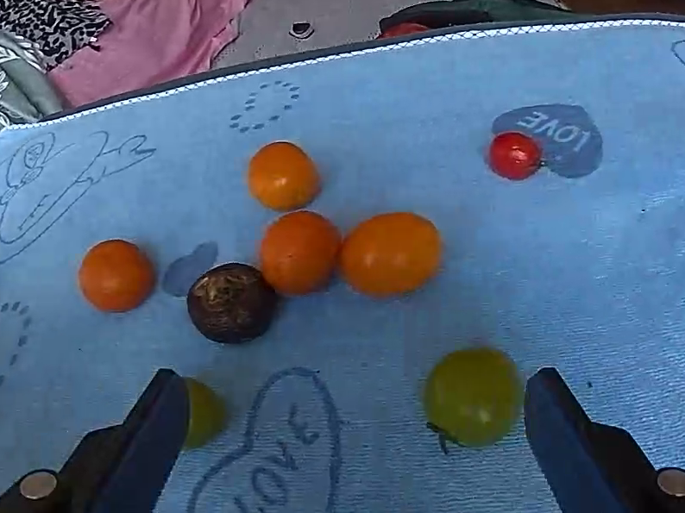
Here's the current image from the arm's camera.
- If you extend the line from the dark fruit at pixel (231, 300) through the green tomato at pixel (473, 397) beyond the green tomato at pixel (473, 397), does it keep heading right or left horizontally?
- right
- Reading this image like a line of Arabic text, which would you reach first, the green tomato at pixel (473, 397) or the dark fruit at pixel (231, 300)?
- the green tomato
- Going from the top of the image toward the bottom, which do you get to later: the green tomato at pixel (473, 397) or the dark fruit at pixel (231, 300)?
- the green tomato
- Which of the green tomato at pixel (473, 397) or the dark fruit at pixel (231, 300) sits with a smaller gap to the image's upper border?
- the dark fruit
